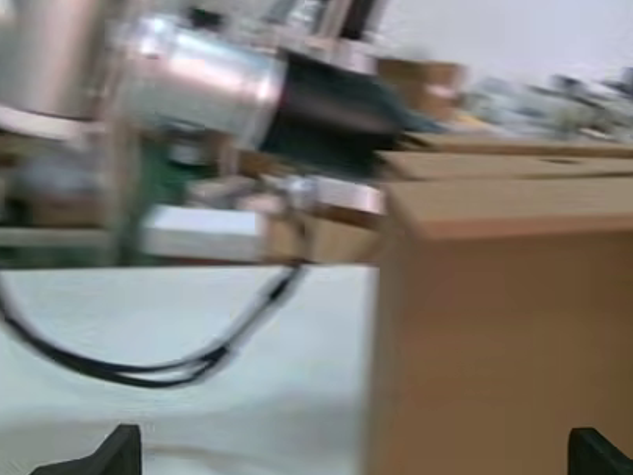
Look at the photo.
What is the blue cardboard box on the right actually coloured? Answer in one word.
Brown
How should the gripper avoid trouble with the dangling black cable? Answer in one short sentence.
Keep clear of the cable so it doesn't get snagged or pulled.
Which is closest to the camera between the spot at column 394, row 38 and the spot at column 203, row 403?
the spot at column 203, row 403
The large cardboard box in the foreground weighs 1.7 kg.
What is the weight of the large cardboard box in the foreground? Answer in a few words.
1.7 kg
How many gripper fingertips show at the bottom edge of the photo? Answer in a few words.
Two fingertips
Quick one: depth of the boxes near column 588, row 324 (cm)? No need to be exact.
29 centimetres
